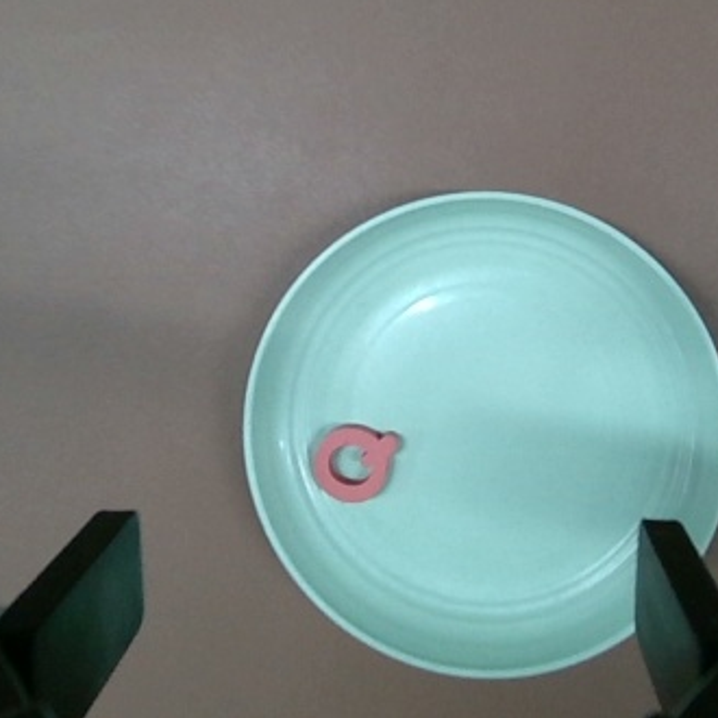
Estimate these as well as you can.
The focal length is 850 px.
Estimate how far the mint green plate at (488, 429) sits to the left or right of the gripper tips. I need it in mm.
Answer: 29 mm to the right, roughly.
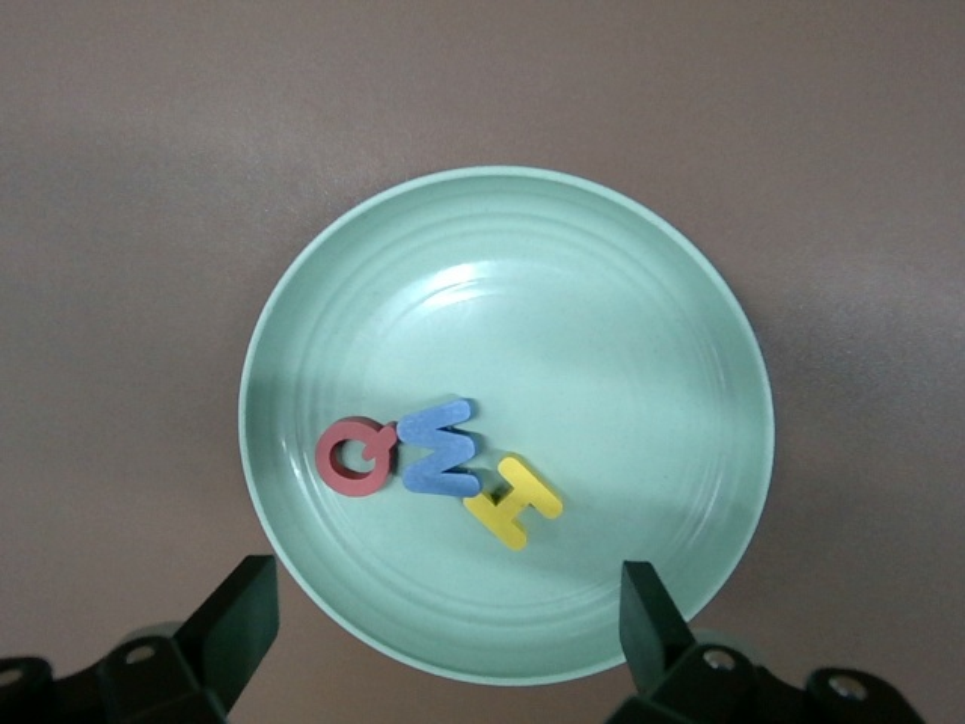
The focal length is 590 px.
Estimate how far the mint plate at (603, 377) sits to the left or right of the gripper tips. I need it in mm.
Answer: 56 mm to the right, roughly.
